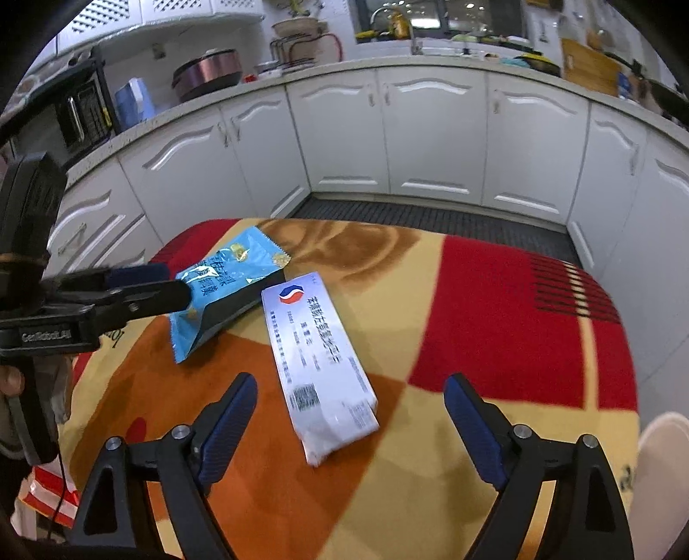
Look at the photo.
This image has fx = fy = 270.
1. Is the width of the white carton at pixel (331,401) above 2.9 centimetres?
yes
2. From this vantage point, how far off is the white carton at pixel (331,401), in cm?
12.7 centimetres
